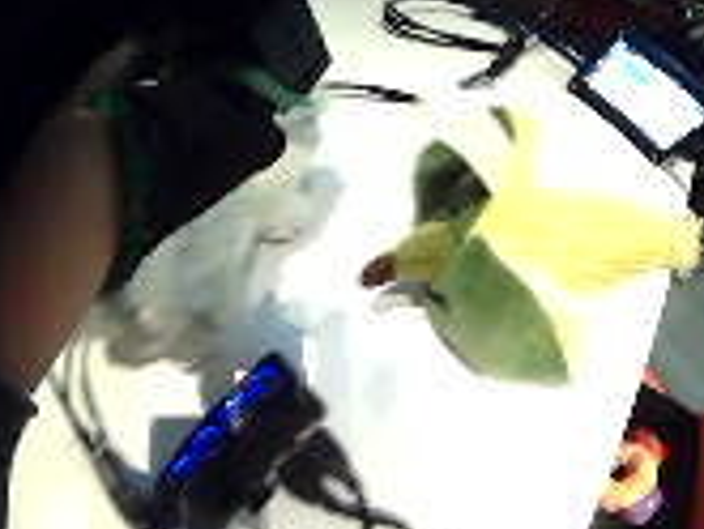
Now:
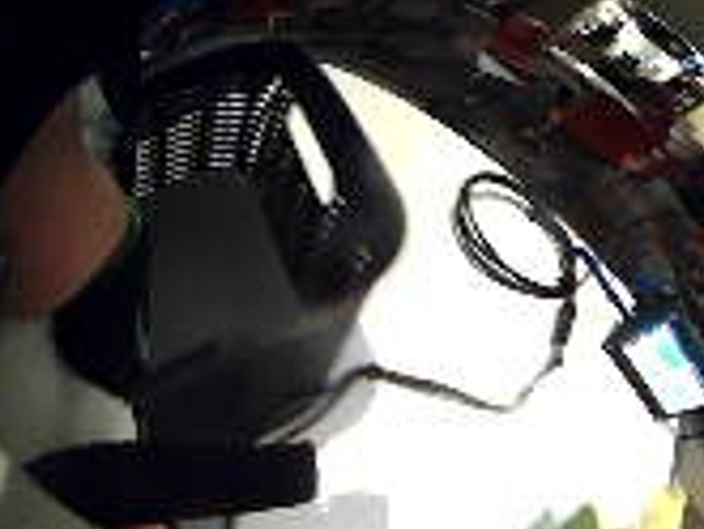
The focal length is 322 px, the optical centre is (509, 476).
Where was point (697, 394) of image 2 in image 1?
[685, 112]
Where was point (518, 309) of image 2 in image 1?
[447, 51]
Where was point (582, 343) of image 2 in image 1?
[533, 80]
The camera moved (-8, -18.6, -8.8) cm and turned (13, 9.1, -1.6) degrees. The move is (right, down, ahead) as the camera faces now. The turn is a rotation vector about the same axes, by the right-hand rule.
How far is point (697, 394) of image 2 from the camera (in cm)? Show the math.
Same point in image 1: (685, 112)
Lens distortion: too large to triangulate
Depth ≈ 33.2 cm
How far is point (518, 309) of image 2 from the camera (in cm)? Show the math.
Same point in image 1: (447, 51)
Lens distortion: too large to triangulate
Depth ≈ 28.8 cm
